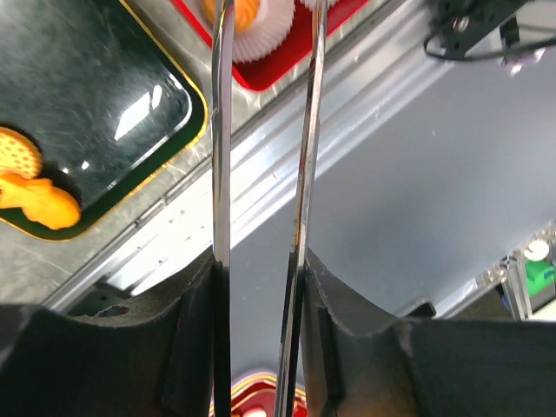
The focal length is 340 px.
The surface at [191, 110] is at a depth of 28.1 cm.
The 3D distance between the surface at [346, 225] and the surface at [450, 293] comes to 32.3 cm.
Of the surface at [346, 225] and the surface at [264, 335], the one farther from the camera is the surface at [264, 335].
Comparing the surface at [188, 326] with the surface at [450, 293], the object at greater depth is the surface at [450, 293].
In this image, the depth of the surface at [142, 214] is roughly 32.4 cm.
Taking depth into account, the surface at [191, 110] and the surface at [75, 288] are 22.0 cm apart.
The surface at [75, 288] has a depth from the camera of 34.3 cm.
